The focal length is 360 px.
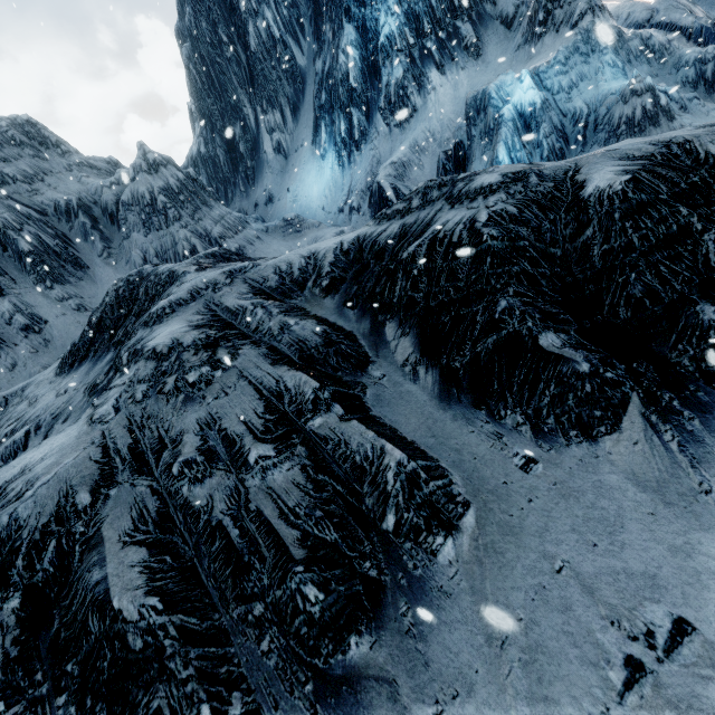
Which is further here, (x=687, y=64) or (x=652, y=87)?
(x=687, y=64)

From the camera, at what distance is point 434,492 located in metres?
2.76

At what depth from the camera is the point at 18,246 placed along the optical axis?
13586mm

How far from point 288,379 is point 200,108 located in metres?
32.8

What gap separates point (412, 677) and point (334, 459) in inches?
59.4

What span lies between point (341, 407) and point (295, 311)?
2.18m

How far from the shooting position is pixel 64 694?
2381 mm

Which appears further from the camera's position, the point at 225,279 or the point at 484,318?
the point at 225,279

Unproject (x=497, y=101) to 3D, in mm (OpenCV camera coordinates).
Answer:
(4372, -7996, 11148)

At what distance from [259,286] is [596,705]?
591 cm

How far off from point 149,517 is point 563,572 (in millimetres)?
3177

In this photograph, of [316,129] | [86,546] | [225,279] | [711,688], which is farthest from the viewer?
[316,129]

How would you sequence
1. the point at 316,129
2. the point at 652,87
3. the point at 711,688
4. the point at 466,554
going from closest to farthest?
the point at 711,688 → the point at 466,554 → the point at 652,87 → the point at 316,129

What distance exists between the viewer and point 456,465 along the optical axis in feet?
9.87

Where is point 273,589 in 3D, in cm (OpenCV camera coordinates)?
(-57, 157, 242)

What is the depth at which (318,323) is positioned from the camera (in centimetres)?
484

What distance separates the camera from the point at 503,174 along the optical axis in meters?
4.48

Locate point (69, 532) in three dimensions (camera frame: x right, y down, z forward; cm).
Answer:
(-243, 148, 303)

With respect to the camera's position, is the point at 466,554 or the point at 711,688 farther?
the point at 466,554

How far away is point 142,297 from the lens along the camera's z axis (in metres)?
8.29

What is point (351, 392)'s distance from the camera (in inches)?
149

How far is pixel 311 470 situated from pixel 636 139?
556 cm

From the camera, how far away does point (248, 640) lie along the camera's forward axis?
7.64 ft
